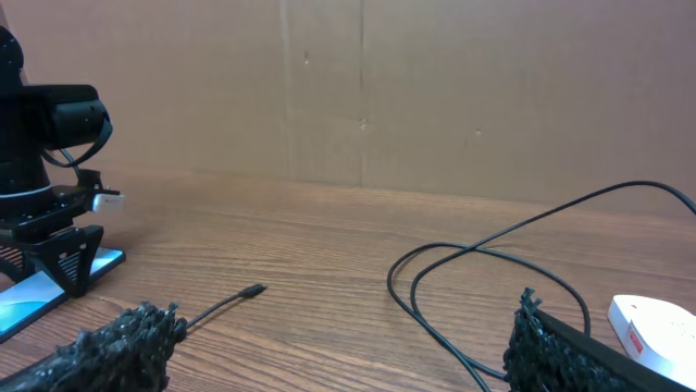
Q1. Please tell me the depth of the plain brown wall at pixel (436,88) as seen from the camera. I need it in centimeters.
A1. 56.8 cm from the camera.

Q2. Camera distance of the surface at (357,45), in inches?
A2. About 22.8 in from the camera.

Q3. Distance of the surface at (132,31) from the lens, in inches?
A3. About 27.4 in.

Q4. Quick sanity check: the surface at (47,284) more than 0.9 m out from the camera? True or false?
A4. false

